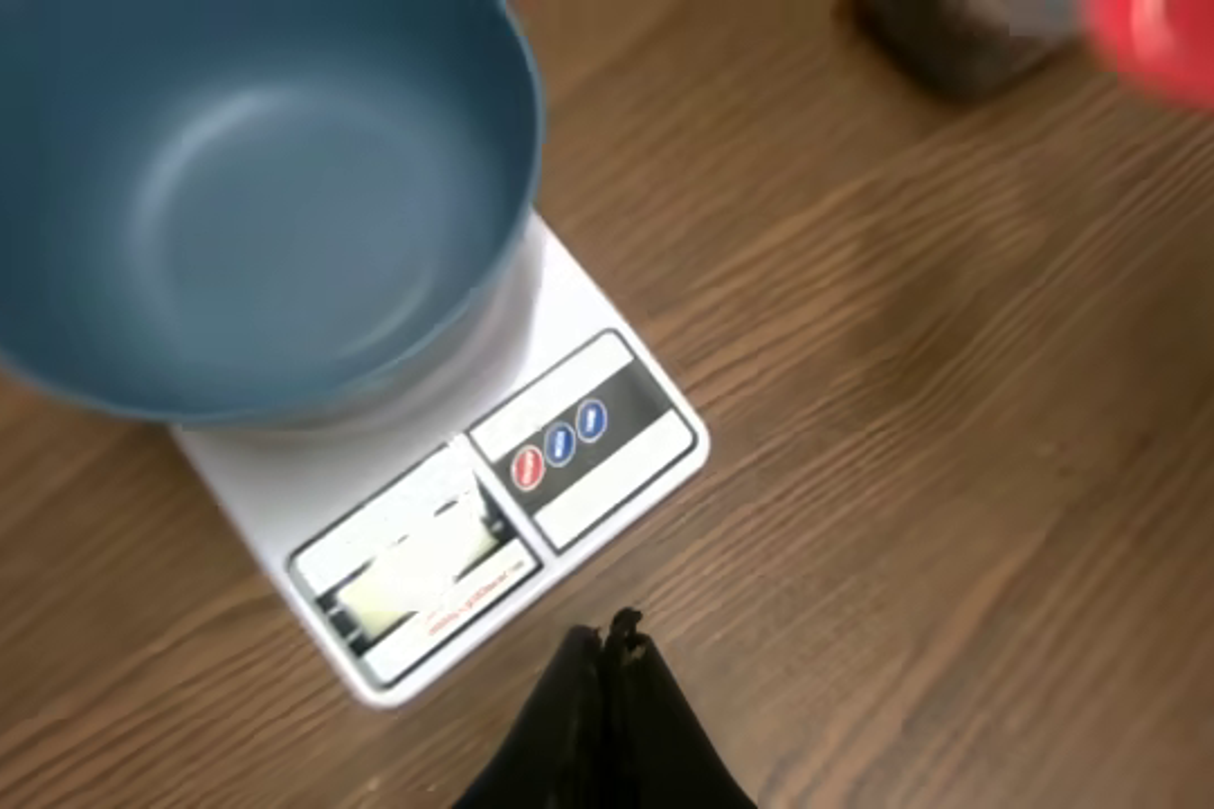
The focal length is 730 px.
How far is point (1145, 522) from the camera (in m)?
0.295
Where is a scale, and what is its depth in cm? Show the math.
Location: (421, 504)
Endpoints: (273, 579), (625, 322)
Size in the image = sqrt((625 - 273)**2 + (579 - 322)**2) = 436 px
Actual size ~ 15.0 cm
Depth = focal length * actual size / size in the image = 730 * 15.0 / 436 = 25.1 cm
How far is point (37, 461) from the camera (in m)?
0.263
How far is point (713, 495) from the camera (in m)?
0.282
